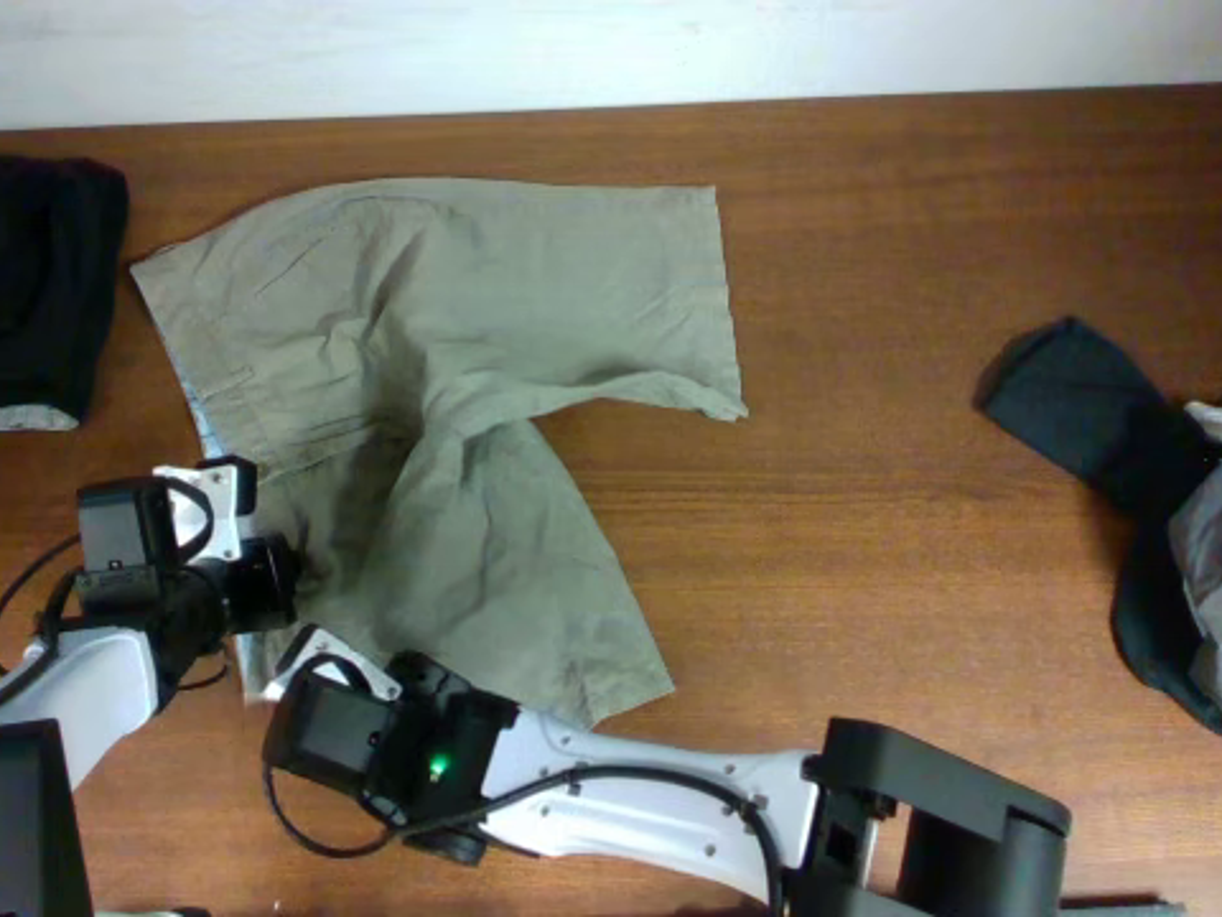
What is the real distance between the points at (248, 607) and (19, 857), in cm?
38.3
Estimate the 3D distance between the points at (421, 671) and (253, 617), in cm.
15.1
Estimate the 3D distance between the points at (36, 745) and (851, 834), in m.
0.331
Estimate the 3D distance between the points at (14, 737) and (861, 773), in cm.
33.8
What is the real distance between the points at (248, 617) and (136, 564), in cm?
12.6
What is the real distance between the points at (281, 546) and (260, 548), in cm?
1.5
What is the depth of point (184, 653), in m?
0.714
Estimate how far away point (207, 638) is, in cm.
79.6
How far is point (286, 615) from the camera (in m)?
0.830
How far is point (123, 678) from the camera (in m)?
0.628
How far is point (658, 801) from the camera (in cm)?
50.4
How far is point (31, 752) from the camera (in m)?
0.464
